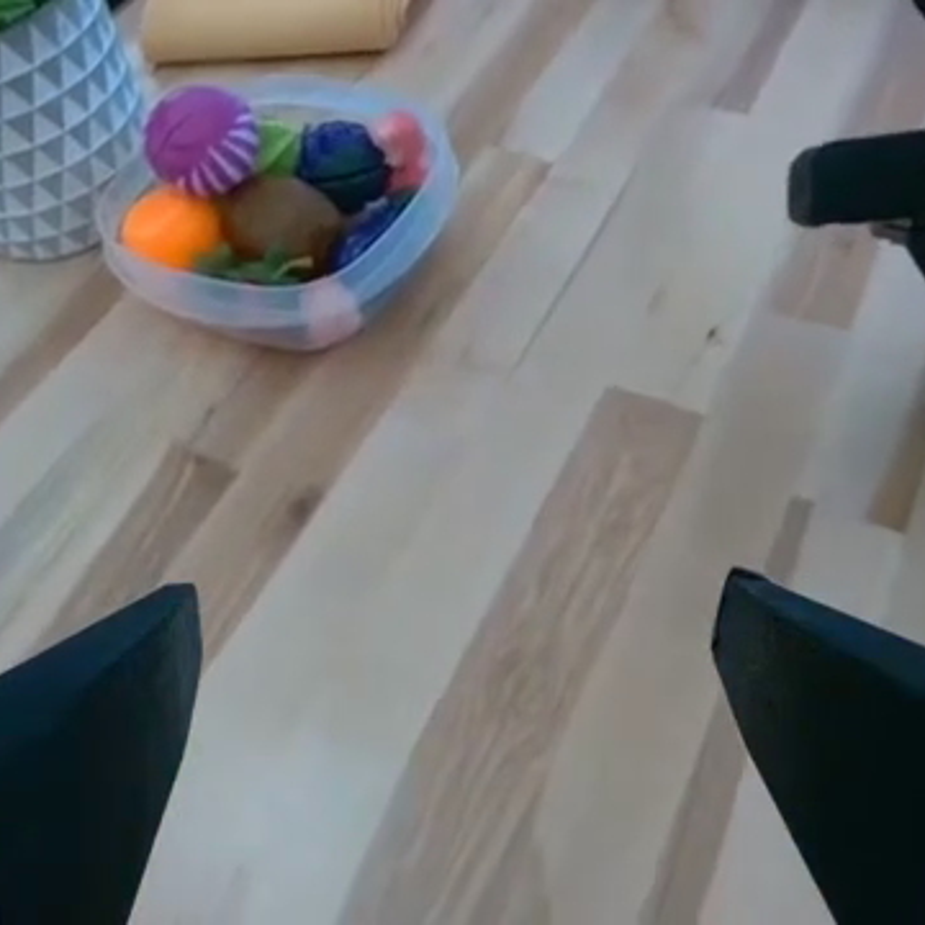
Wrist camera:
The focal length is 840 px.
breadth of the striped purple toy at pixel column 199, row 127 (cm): 5.5
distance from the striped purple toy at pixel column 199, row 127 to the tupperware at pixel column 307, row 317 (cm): 10.7
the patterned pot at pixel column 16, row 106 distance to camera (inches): 16.4
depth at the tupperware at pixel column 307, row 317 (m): 0.389
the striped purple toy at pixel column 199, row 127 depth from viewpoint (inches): 15.6
